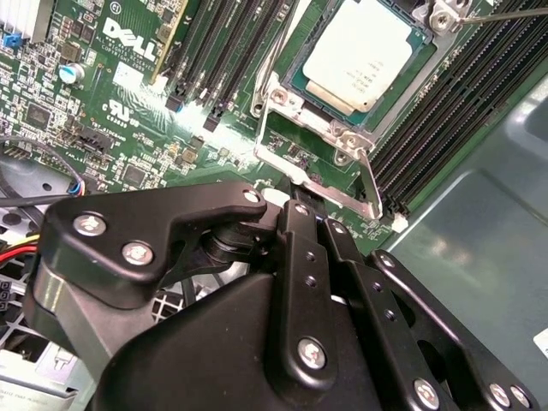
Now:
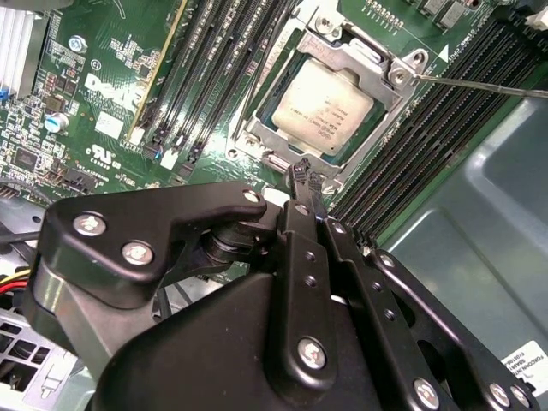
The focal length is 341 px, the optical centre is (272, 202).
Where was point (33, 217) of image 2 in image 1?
[44, 185]
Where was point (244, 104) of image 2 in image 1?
[273, 54]
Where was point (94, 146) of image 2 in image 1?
[111, 102]
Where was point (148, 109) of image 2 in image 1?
[172, 54]
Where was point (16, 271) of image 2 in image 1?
[27, 236]
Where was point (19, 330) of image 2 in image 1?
hidden
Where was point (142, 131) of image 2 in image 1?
[165, 79]
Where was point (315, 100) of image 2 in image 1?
[350, 48]
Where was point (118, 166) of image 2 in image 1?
[136, 124]
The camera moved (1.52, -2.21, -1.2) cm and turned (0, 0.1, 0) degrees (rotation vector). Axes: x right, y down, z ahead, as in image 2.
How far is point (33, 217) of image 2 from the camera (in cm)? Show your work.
Same point in image 1: (44, 185)
Lens distortion: small
With the camera's turn undone = (44, 185) rotated by (0, -0.1, 0) degrees = (43, 185)
Disparity in y = 185 − 217 = -32 px
Pixels from centre = 185 − 202 = -17 px
Depth = (focal length × move down − pixels from centre × move ahead) / disparity = (341 × (-2.21) − (-17) × (-1.2)) / (-32) = (-753.61 − 20.4) / (-32) = -774.01 / (-32) = 24.2 cm
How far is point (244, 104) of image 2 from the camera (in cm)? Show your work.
Same point in image 1: (273, 54)
Lens distortion: small
With the camera's turn undone = (273, 54) rotated by (0, -0.1, 0) degrees = (272, 54)
Disparity in y = 54 − 104 = -50 px
Pixels from centre = 54 − 202 = -148 px
Depth = (focal length × move down − pixels from centre × move ahead) / disparity = (341 × (-2.21) − (-148) × (-1.2)) / (-50) = (-753.61 − 177.6) / (-50) = -931.21 / (-50) = 18.6 cm
